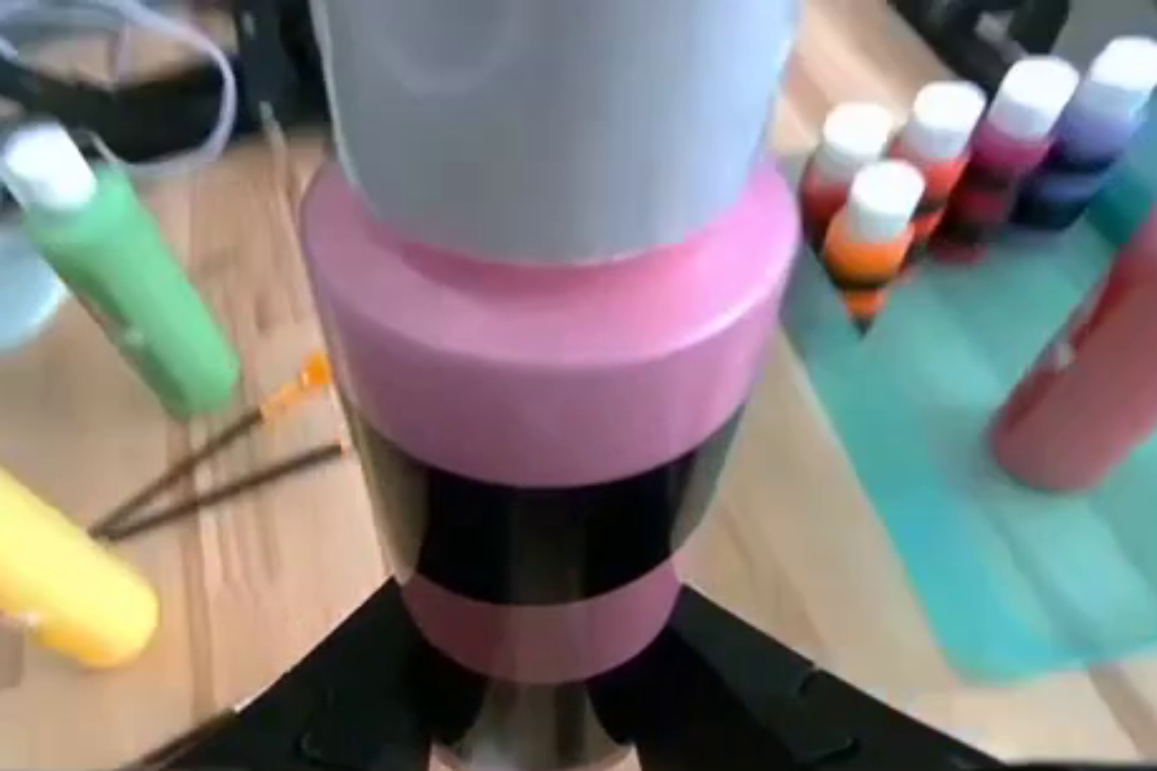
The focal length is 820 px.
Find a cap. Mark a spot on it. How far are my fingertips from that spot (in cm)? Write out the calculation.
Where the fingertips would meet: pixel (539, 594), depth ≈ 10.9 cm
Cap: pixel (1039, 79), depth ≈ 35.2 cm
Forward = object depth − fingertip depth = 35.2 − 10.9 = 24.3 cm
Right of the fingertips ≈ 24.1 cm
Down from the fingertips ≈ -18.1 cm
Straight-line distance = √(forward² + right² + down²) = √(24.3² + 24.1² + (-18.1)²) = 38.7 cm
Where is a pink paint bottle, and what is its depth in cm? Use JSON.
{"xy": [1011, 147], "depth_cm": 36.6}
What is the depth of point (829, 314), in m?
0.379
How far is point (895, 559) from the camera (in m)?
0.359
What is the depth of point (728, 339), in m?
0.052
